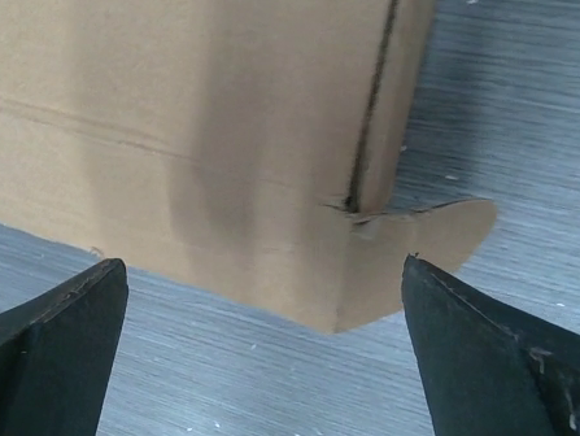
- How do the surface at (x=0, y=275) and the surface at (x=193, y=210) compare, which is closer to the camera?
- the surface at (x=193, y=210)
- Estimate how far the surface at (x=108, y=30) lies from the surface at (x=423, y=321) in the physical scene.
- 13.2 cm
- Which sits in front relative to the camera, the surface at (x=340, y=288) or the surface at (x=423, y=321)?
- the surface at (x=423, y=321)
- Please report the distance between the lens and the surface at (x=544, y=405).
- 7.4 cm
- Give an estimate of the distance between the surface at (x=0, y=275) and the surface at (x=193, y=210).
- 18.8 cm
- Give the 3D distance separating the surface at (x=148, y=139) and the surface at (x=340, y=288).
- 8.1 cm
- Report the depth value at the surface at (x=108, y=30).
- 16.3 cm
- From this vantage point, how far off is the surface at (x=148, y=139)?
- 17.0 cm
